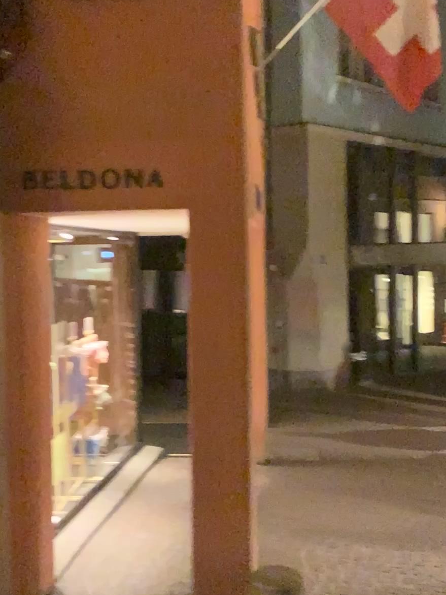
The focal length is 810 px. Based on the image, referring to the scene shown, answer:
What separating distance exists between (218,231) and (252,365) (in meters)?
0.67

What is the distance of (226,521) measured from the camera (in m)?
4.05

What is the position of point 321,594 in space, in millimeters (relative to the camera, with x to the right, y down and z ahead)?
(565, 1696, 4715)

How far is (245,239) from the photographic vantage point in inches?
153

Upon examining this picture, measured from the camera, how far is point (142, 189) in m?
3.96

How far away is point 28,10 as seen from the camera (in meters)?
3.91

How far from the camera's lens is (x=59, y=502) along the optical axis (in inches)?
196

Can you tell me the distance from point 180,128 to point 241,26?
57cm

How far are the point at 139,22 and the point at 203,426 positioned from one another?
2.03 meters

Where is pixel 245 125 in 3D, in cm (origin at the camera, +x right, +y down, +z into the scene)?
(11, -83, 388)

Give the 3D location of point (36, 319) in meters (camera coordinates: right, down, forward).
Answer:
(-0.96, 0.11, 4.18)

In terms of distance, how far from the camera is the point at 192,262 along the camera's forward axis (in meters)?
4.08

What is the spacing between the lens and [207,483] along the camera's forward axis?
4.14 m

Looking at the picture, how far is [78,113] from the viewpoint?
3949 millimetres

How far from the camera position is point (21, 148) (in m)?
3.98
